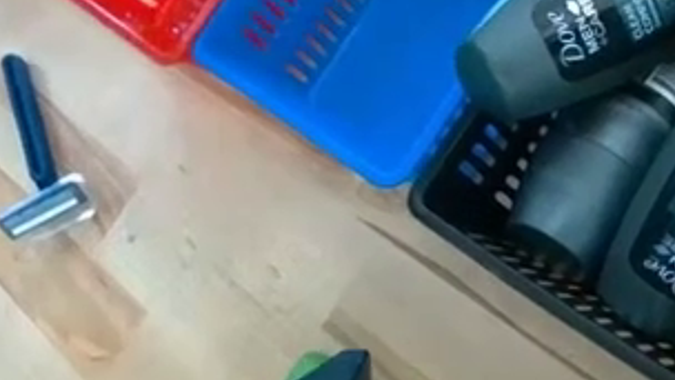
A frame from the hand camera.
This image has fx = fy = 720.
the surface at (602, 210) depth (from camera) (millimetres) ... 202
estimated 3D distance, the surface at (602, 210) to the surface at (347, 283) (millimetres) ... 118
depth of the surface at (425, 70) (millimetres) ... 300
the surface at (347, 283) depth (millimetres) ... 290
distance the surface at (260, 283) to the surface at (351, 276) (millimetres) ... 43
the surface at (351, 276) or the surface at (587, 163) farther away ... surface at (351, 276)
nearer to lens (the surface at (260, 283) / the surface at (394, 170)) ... surface at (394, 170)
